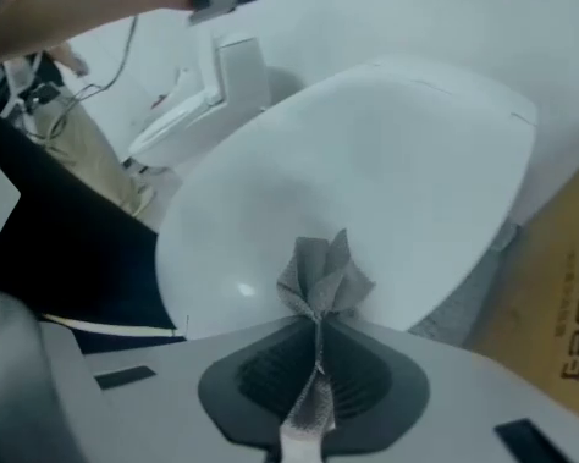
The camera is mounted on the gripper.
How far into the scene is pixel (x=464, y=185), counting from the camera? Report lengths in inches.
5.2
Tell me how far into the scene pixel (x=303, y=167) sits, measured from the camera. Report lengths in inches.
8.2
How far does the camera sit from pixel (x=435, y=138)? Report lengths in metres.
0.170
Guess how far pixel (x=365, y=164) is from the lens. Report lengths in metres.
0.184
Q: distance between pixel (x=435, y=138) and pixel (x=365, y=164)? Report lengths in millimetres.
104
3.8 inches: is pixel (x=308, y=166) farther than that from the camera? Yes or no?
yes
